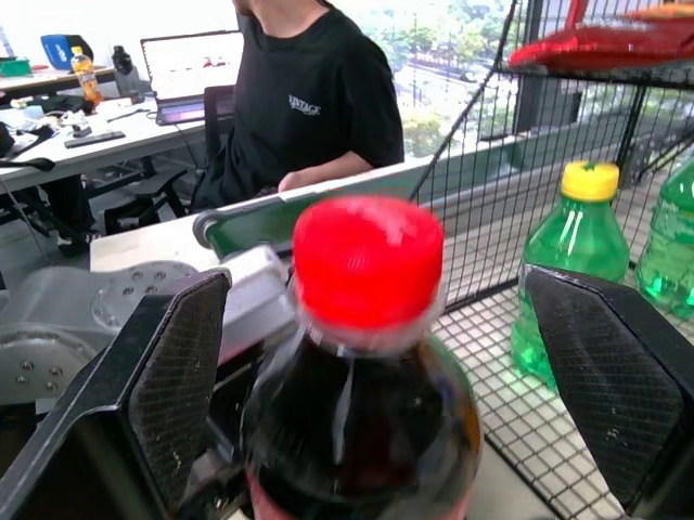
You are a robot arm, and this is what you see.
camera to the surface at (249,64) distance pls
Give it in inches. 35.6 in from the camera.
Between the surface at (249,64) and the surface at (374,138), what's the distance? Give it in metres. Roughly 0.310 m in a straight line.
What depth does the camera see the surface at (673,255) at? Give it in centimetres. Close to 32.1 cm.
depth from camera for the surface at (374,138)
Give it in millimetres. About 884 mm from the camera.
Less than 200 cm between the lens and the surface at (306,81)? Yes
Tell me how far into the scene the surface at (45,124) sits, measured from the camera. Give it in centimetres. Roughly 148.1 cm from the viewpoint.
